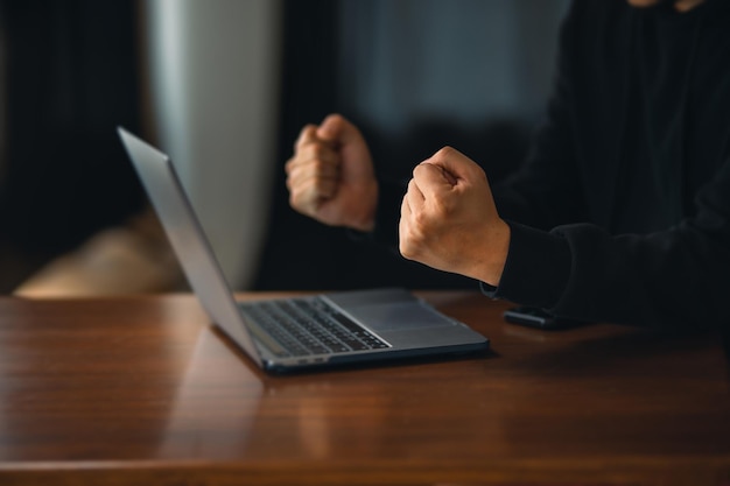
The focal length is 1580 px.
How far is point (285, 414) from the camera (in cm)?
115.0
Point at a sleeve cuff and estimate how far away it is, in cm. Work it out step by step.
Pixel: (533, 268)
Endpoints: (517, 302), (550, 232)
Span in the image = √((550 - 517)² + (302 - 232)²) = 77 px
Actual span ≈ 6.1 cm
Distance from the camera = focal length × actual span / span in the image = 1580 × 6.1 / 77 = 125.2 cm
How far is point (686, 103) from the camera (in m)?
1.526
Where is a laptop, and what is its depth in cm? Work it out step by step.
Pixel: (296, 316)
Endpoints: (118, 131), (475, 351)
Span in the image = √((475 - 118)² + (351 - 131)²) = 419 px
Actual span ≈ 34.9 cm
Distance from the camera = focal length × actual span / span in the image = 1580 × 34.9 / 419 = 131.6 cm
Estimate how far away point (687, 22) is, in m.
1.544
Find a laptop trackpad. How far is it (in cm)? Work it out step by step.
Pixel: (399, 316)
Endpoints: (348, 310), (454, 323)
Span in the image = √((454 - 348)² + (323 - 310)²) = 107 px
Actual span ≈ 9.2 cm
Distance from the camera = focal length × actual span / span in the image = 1580 × 9.2 / 107 = 135.9 cm
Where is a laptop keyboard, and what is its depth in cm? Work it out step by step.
Pixel: (310, 328)
Endpoints: (239, 304), (387, 346)
Span in the image = √((387 - 239)² + (346 - 304)²) = 154 px
Actual span ≈ 13.0 cm
Distance from the camera = focal length × actual span / span in the image = 1580 × 13.0 / 154 = 133.4 cm
